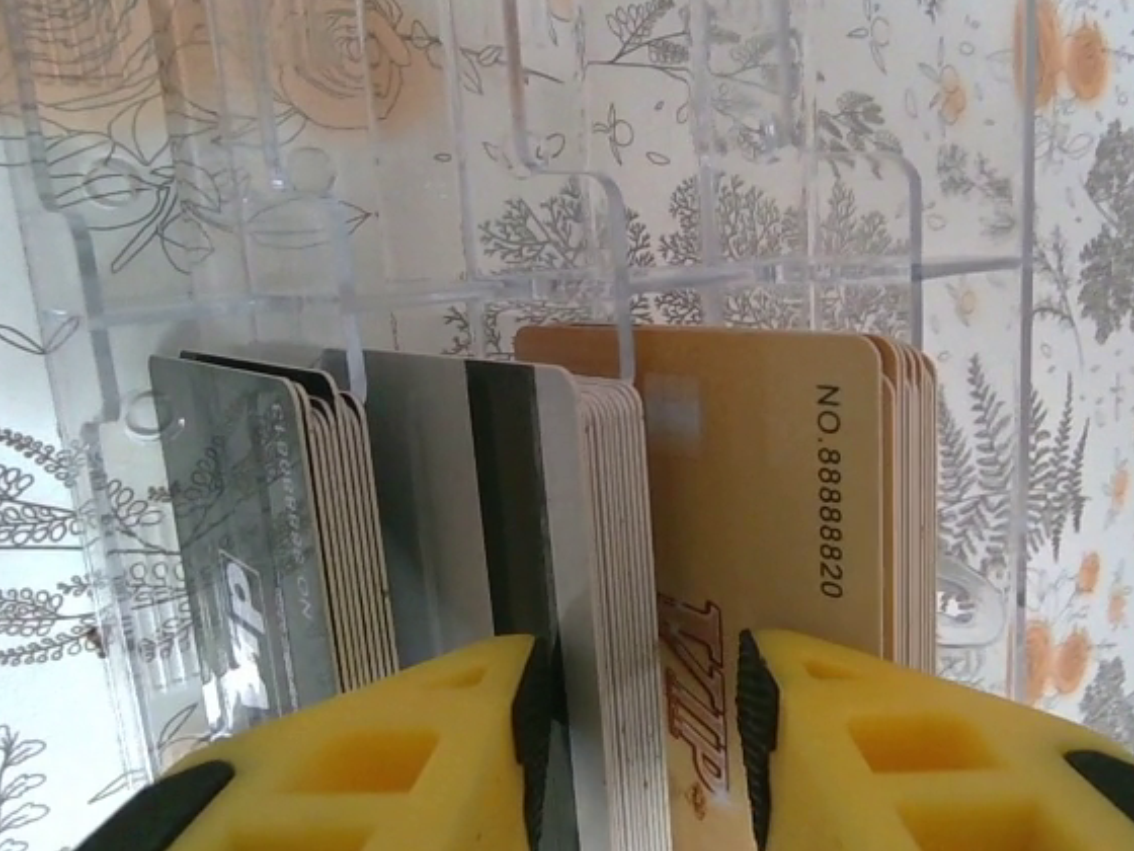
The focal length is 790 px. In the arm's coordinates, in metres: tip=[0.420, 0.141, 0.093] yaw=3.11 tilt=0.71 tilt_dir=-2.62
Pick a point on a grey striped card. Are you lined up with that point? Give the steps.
Grey striped card: at (448, 491)
Spot straight below the gripper: (645, 669)
Offset right in the image ≈ -0.017 m
Offset up in the image ≈ 0.020 m
Image right, in the arm's axes = (cos(yaw), sin(yaw)) = (cos(3.11), sin(3.11)) = (-1.000, 0.032)
Image up, in the arm's axes = (-sin(yaw), cos(yaw)) = (-0.032, -1.000)
Move = offset right × image right + offset up × image up = -0.017 × (-1.000, 0.032) + 0.020 × (-0.032, -1.000) = (0.016, -0.021) m
Target = tip + move = (0.420, 0.141) + (0.016, -0.021) = (0.436, 0.120) m
Distance to move = √(0.016² + (-0.021)²) = 0.026 m
Lined up (within 0.02 m)? 0.026 ≥ 0.02, so no
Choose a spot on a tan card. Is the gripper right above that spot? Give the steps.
Tan card: at (792, 471)
Spot straight below the gripper: (645, 669)
Offset right in the image ≈ 0.011 m
Offset up in the image ≈ 0.024 m
Image right, in the arm's axes = (cos(yaw), sin(yaw)) = (cos(3.11), sin(3.11)) = (-1.000, 0.032)
Image up, in the arm's axes = (-sin(yaw), cos(yaw)) = (-0.032, -1.000)
Move = offset right × image right + offset up × image up = 0.011 × (-1.000, 0.032) + 0.024 × (-0.032, -1.000) = (-0.012, -0.024) m
Target = tip + move = (0.420, 0.141) + (-0.012, -0.024) = (0.408, 0.117) m
Distance to move = √((-0.012)² + (-0.024)²) = 0.027 m
Lined up (within 0.02 m)? 0.027 ≥ 0.02, so no
